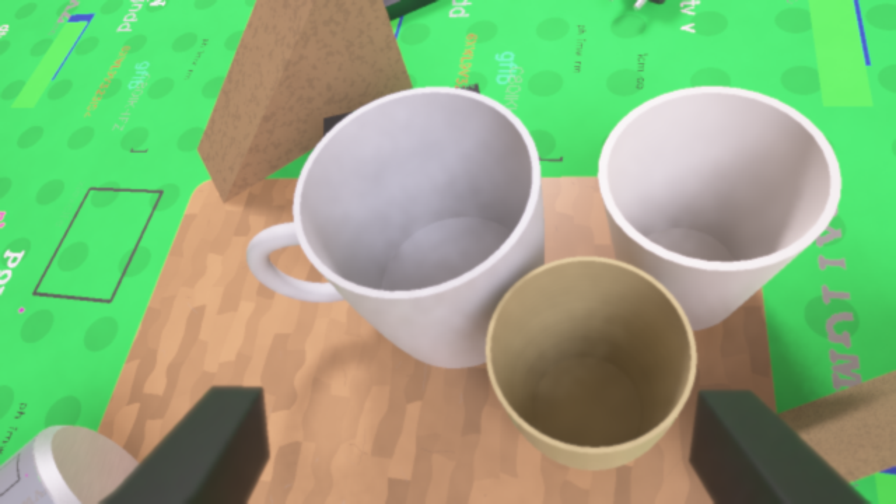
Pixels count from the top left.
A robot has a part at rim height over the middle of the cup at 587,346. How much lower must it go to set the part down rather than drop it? ~8.2cm
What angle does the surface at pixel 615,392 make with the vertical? ~90°
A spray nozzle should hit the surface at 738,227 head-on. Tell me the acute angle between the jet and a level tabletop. ~8°
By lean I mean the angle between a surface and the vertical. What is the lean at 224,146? ~51°
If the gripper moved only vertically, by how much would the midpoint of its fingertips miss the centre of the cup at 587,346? ~5.0cm
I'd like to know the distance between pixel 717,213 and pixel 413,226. ~15.6cm
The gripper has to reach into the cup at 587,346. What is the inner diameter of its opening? ~6.6cm
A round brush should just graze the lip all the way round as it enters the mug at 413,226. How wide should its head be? ~9.5cm
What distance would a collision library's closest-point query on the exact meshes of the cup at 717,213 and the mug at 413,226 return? ~2.2cm
